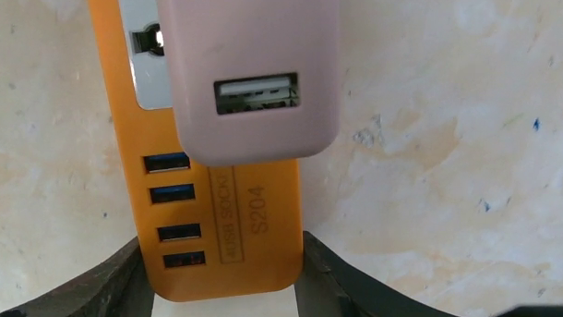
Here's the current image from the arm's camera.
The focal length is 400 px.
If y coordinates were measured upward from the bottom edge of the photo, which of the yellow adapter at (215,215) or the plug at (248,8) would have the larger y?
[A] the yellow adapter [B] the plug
B
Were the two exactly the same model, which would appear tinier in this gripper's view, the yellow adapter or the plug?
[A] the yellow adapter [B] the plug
A
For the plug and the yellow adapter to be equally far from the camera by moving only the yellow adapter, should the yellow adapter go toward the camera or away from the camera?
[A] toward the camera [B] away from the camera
A
